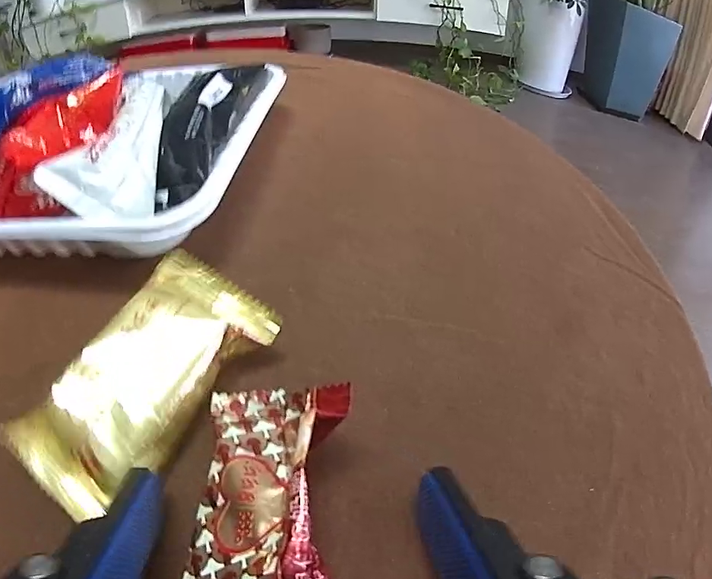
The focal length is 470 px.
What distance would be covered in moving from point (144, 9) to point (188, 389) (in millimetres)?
2106

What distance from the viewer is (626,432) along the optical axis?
0.145 meters

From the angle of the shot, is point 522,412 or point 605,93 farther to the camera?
point 605,93

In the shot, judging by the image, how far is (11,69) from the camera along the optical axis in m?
1.504

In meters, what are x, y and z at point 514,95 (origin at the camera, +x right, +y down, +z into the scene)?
(0.677, -0.816, 1.754)

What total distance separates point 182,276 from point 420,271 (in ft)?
0.316

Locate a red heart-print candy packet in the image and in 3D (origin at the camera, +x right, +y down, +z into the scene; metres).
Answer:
(260,535), at (-0.021, 0.056, 0.094)

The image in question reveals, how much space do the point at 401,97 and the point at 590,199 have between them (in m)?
0.167

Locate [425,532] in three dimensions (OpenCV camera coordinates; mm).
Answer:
(20, 61, 108)

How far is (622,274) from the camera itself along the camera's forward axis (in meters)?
0.211

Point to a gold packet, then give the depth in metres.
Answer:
(142,390), 0.119 metres

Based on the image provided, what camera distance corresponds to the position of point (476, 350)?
167mm

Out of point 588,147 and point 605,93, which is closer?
point 588,147

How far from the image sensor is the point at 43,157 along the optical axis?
0.177 m

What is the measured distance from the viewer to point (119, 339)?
0.422 ft

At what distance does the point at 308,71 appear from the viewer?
1.256 feet

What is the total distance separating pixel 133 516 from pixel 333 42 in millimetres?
2245

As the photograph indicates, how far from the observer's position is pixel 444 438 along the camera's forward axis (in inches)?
5.50

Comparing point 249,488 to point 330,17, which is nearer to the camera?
point 249,488
